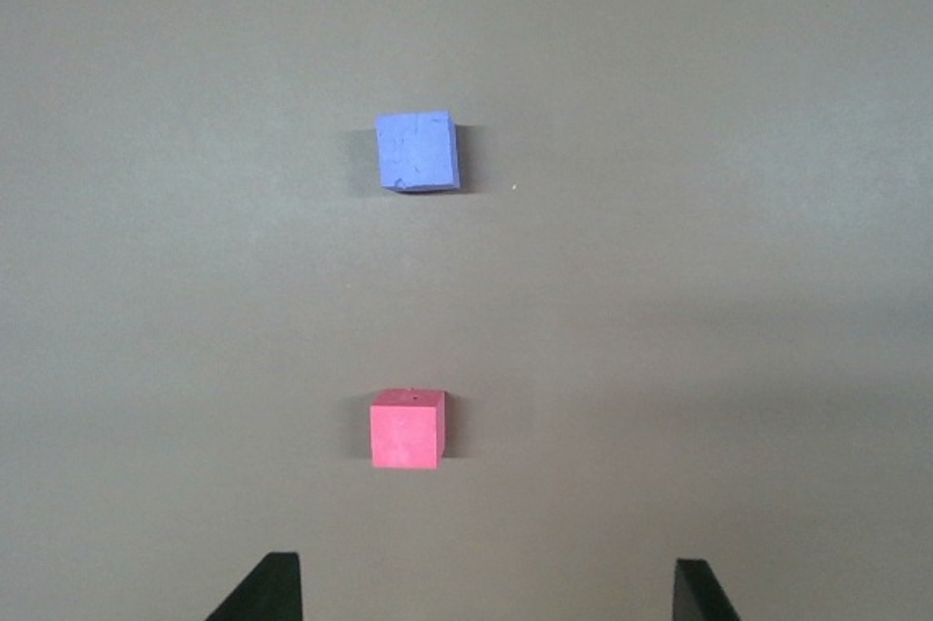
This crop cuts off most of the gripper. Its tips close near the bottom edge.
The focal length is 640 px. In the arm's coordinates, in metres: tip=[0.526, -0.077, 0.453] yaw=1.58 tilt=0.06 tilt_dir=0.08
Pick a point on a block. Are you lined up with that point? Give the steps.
Block: pixel (415, 142)
Going straight down, the gripper lands at: (515, 350)
Gap right in the picture: about -0.077 m
Gap up in the picture: about 0.186 m
Picture right, in the arm's axes = (cos(yaw), sin(yaw)) = (cos(1.58), sin(1.58)) = (-0.009, 1.000)
Picture up, in the arm's axes = (-sin(yaw), cos(yaw)) = (-1.000, -0.009)
Move = gap right * picture right + gap up * picture up = -0.077 * (-0.009, 1.000) + 0.186 * (-1.000, -0.009) = (-0.185, -0.079) m
Goal = tip + move = (0.526, -0.077) + (-0.185, -0.079) = (0.341, -0.156) m
Length of the move = sqrt((-0.185)^2 + (-0.079)^2) = 0.201 m
Lined up (within 0.02 m)? 0.201 >= 0.02, so no
